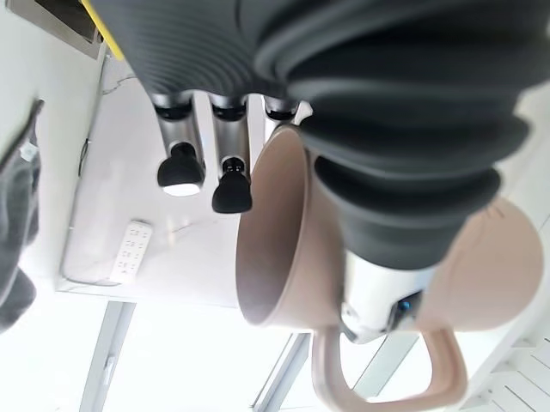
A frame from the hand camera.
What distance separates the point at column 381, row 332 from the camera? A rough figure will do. 4 in
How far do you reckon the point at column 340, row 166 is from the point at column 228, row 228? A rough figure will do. 33 in
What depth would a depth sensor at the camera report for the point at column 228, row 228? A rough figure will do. 35 in
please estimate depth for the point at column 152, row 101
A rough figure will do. 4 in
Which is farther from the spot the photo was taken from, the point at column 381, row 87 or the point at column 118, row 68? the point at column 118, row 68
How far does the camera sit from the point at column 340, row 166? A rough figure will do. 3 in
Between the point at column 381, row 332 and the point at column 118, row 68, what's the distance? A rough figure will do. 31 in
